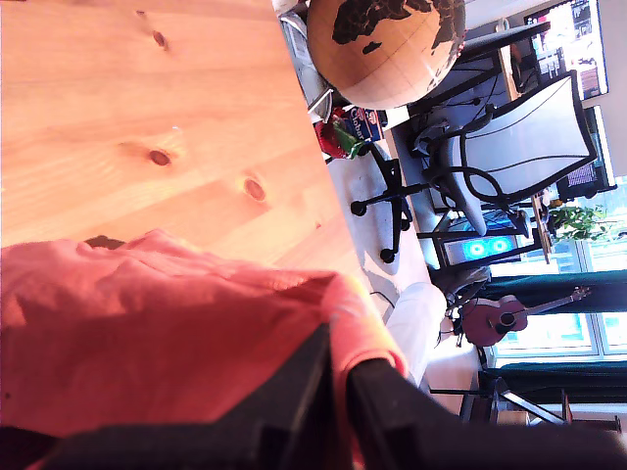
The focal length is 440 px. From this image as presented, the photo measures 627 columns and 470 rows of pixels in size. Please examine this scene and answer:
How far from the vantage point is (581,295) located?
11.201 feet

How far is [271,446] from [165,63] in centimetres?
35.6

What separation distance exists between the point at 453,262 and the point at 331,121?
255.5 centimetres

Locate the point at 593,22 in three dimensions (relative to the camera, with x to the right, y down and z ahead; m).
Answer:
(1.747, -1.448, 2.887)

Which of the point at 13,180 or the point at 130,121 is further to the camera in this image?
the point at 130,121

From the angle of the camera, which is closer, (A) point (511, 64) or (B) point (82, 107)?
(B) point (82, 107)

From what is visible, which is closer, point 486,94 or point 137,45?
point 137,45

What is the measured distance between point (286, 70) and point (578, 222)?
11.917ft

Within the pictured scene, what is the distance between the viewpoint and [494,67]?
284.9 cm

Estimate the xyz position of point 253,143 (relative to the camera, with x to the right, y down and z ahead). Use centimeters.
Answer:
(-7.0, -9.8, 43.4)

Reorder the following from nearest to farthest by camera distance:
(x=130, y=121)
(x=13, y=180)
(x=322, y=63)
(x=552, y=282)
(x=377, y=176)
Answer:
(x=13, y=180)
(x=130, y=121)
(x=322, y=63)
(x=377, y=176)
(x=552, y=282)

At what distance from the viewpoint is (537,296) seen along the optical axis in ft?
11.708

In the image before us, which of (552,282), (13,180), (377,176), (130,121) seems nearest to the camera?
(13,180)

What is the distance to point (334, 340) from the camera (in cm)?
11.3

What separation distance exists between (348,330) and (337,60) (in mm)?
610

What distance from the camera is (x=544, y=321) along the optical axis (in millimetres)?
4008

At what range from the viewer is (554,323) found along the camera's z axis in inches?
156.66

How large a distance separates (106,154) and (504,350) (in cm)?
448.8

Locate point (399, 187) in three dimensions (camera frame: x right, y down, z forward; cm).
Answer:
(45.7, -34.6, 271.7)

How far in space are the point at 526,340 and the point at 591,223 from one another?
1249mm

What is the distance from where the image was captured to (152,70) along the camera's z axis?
0.340 metres

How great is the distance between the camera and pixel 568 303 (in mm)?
3526

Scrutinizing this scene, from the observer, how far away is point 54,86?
0.890 ft
